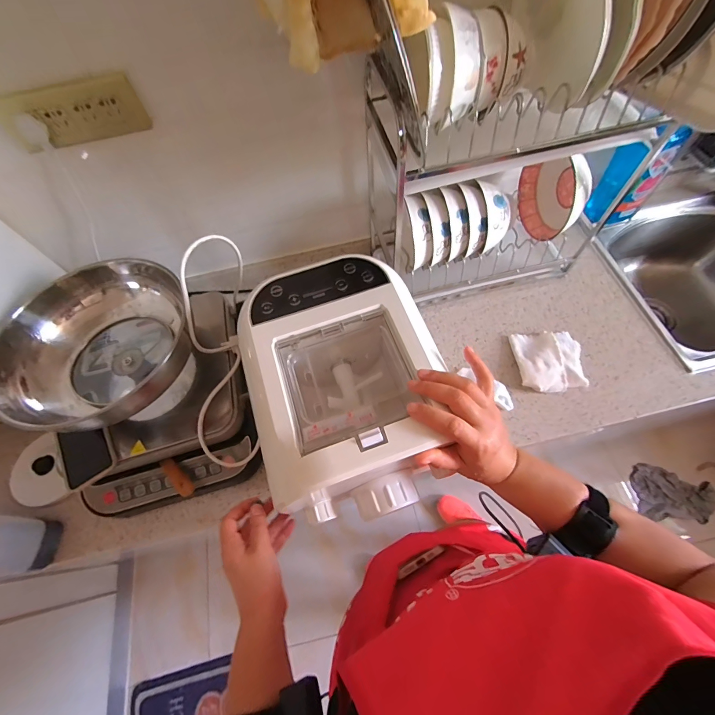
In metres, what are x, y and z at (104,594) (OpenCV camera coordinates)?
(-0.757, 0.710, 1.003)

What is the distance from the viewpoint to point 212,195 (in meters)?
0.65

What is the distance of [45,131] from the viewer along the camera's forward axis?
1.544 ft

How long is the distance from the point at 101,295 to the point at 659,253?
1270 mm

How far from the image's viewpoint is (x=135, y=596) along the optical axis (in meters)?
1.08

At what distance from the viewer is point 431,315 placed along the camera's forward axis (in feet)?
2.45

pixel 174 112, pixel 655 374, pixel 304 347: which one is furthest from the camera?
pixel 655 374

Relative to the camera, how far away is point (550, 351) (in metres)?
0.66

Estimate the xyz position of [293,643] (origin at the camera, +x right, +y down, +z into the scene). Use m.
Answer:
(-0.203, 0.914, 1.070)

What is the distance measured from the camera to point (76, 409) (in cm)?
53.8

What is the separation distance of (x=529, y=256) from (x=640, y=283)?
0.50m

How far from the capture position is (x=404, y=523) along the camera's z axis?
113.3cm

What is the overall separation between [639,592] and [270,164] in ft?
2.48

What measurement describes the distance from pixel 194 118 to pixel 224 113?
0.05 metres

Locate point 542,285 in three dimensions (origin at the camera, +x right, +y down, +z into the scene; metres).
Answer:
(0.415, -0.162, 0.750)

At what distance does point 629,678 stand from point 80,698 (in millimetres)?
1302

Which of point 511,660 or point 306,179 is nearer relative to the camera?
point 511,660

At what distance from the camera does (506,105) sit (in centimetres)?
43.6

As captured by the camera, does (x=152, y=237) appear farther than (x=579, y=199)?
Yes

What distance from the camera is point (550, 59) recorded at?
17.40 inches

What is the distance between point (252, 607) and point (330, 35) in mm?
613

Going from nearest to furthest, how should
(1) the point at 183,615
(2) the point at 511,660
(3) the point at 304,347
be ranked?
1. (2) the point at 511,660
2. (3) the point at 304,347
3. (1) the point at 183,615

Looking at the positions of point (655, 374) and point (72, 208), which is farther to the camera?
point (655, 374)
